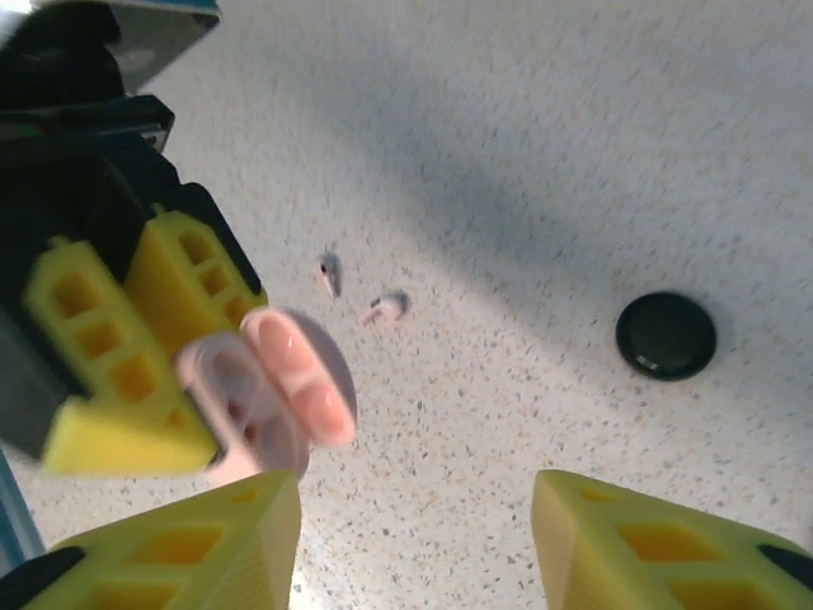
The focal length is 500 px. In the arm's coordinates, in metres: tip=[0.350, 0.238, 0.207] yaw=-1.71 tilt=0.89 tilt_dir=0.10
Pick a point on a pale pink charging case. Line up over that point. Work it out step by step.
Pale pink charging case: pixel (272, 388)
Going straight down, the gripper lands at: (515, 509)
Error right in the image ~ -0.049 m
Error up in the image ~ 0.030 m
Image right, in the arm's axes = (cos(yaw), sin(yaw)) = (cos(-1.71), sin(-1.71)) = (-0.139, -0.990)
Image up, in the arm's axes = (-sin(yaw), cos(yaw)) = (0.990, -0.139)
Move = error right * image right + error up * image up = -0.049 * (-0.139, -0.990) + 0.030 * (0.990, -0.139) = (0.037, 0.044) m
Target = tip + move = (0.350, 0.238) + (0.037, 0.044) = (0.387, 0.282) m
Length of the move = sqrt(0.037**2 + 0.044**2) = 0.057 m
Lined up before the move (within 0.02 m)? 0.057 >= 0.02, so no
